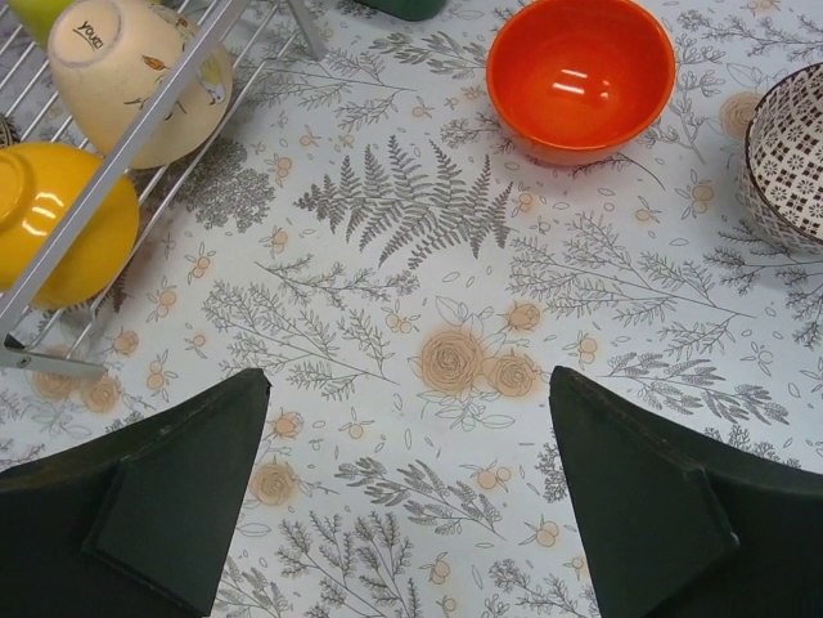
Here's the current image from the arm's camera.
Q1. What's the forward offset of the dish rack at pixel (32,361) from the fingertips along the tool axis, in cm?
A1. 9.2 cm forward.

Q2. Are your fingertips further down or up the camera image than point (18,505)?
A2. The fingertips are further up in the camera image.

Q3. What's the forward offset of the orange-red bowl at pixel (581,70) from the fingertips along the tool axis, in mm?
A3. 268 mm from the fingertips.

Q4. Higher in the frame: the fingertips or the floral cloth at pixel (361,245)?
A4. In the frame, the floral cloth at pixel (361,245) appears higher than the fingertips.

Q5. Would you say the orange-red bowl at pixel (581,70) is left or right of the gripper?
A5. Right!

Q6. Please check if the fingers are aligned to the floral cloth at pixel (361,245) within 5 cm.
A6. No.

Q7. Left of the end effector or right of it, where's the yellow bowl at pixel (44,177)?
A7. From what I can see, left.

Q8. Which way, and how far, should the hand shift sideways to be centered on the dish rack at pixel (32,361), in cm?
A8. For the dish rack at pixel (32,361): 23.1 cm left.

